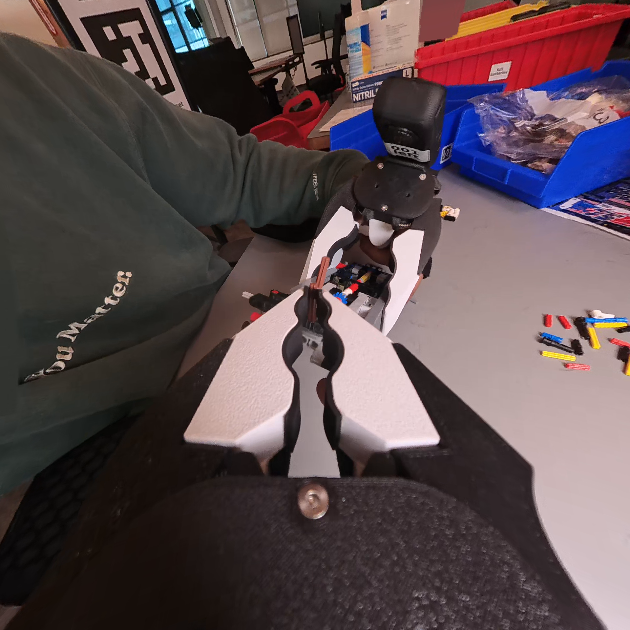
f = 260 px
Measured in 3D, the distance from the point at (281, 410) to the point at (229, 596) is 4 centimetres.
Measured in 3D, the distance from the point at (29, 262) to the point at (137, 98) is 22 centimetres.
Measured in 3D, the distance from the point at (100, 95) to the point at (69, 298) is 21 centimetres.
